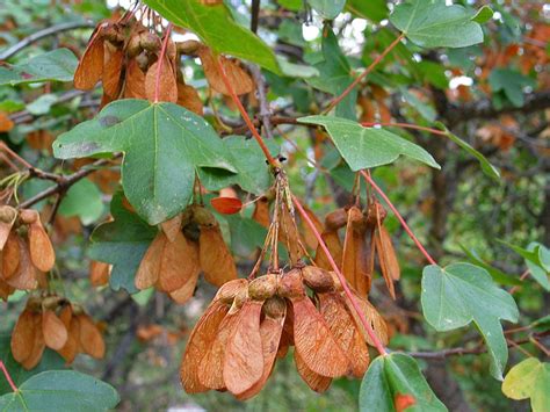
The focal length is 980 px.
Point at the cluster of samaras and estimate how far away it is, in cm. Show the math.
Pixel: (274, 330)
Opposite edges: (183, 355), (376, 313)
Apparent size = sqrt((376 - 183)^2 + (355 - 313)^2) = 198 px
True size ≈ 4.3 cm
Distance = focal length * true size / apparent size = 980 * 4.3 / 198 = 21.3 cm
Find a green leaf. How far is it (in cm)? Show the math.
Pixel: (151, 151)
Opposite edges: (60, 135), (234, 170)
Apparent size = sqrt((234 - 60)^2 + (170 - 135)^2) = 177 px
True size ≈ 4.3 cm
Distance = focal length * true size / apparent size = 980 * 4.3 / 177 = 23.8 cm
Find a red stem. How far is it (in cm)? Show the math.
Pixel: (341, 279)
Opposite edges: (294, 195), (384, 355)
Apparent size = sqrt((384 - 294)^2 + (355 - 195)^2) = 184 px
True size ≈ 3.9 cm
Distance = focal length * true size / apparent size = 980 * 3.9 / 184 = 20.8 cm
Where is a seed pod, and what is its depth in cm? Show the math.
Pixel: (268, 341)
Opposite edges: (251, 397), (279, 297)
Apparent size = sqrt((279 - 251)^2 + (397 - 297)^2) = 104 px
True size ≈ 2.2 cm
Distance = focal length * true size / apparent size = 980 * 2.2 / 104 = 20.7 cm
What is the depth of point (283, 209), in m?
0.231
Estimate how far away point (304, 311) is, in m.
0.210
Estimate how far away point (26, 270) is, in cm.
26.0
